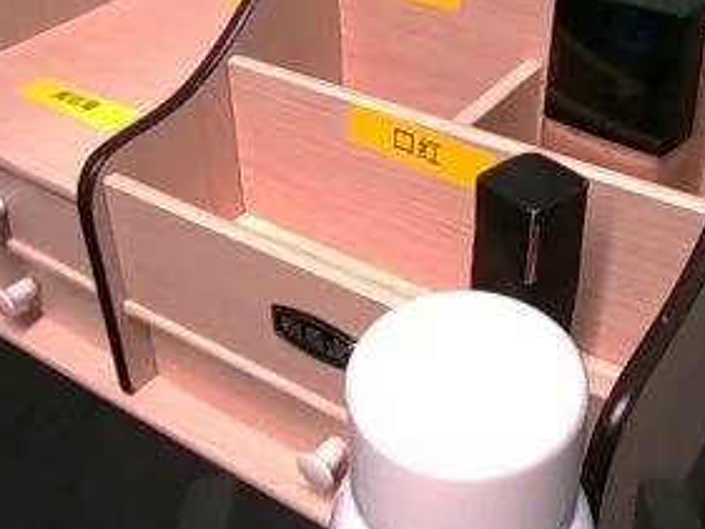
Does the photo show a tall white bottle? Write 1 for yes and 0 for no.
1
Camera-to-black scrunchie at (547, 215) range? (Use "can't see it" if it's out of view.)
can't see it
